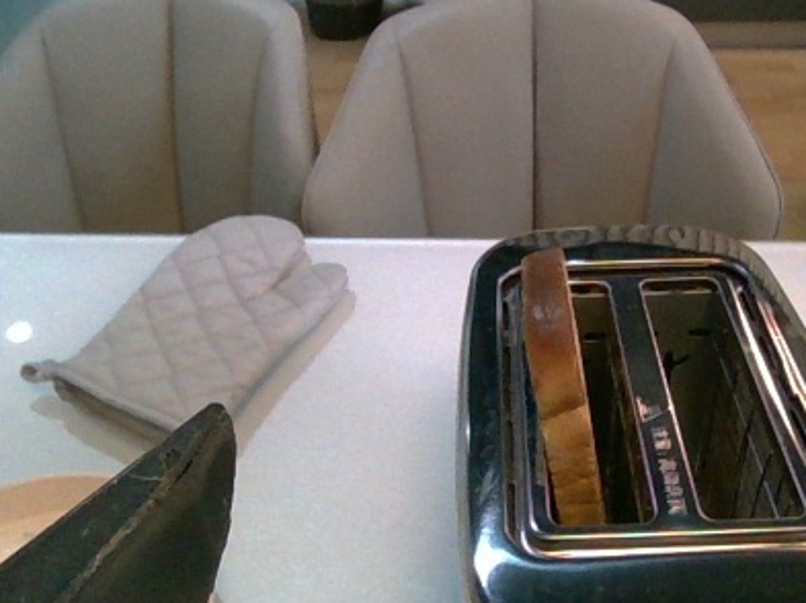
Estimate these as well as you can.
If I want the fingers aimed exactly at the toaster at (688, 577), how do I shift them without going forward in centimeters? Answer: 5 to the right / 15 down
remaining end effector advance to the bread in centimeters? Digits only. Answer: 16
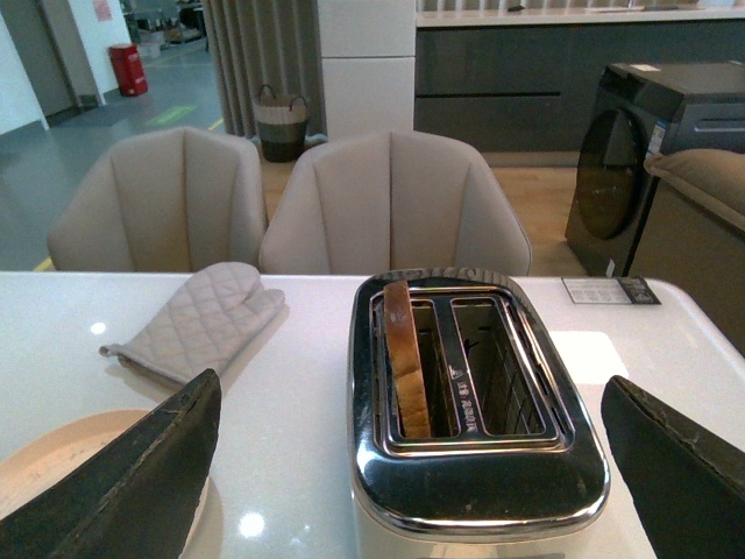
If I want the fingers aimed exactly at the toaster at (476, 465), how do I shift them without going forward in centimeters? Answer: 5 to the right / 15 down
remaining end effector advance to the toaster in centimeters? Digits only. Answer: 10
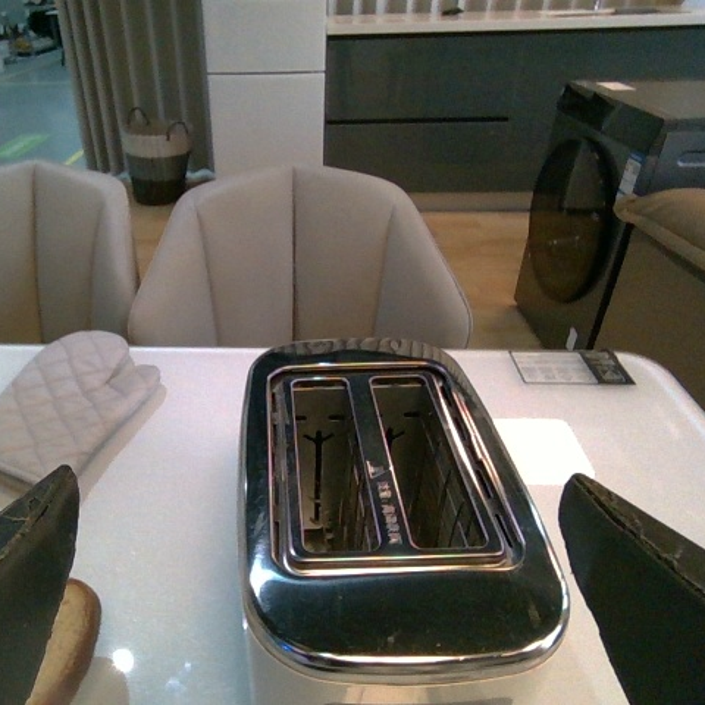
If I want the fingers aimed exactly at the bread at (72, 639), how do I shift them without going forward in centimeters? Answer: 14 to the left / 27 down
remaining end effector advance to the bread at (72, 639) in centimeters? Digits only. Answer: 16
